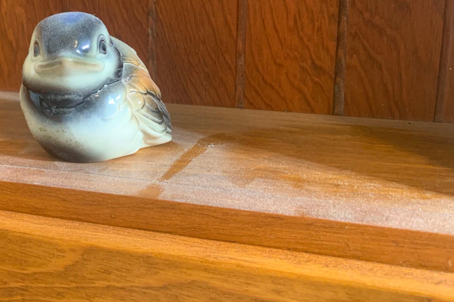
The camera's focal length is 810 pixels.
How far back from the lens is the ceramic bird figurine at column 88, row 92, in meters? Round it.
0.39 meters

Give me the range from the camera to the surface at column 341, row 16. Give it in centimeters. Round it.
48 centimeters

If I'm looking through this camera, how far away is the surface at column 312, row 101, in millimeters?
491 millimeters

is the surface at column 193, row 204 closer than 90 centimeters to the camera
yep

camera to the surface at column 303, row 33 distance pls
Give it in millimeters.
484 millimeters

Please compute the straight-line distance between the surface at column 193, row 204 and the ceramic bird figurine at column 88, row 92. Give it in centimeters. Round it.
7 centimeters

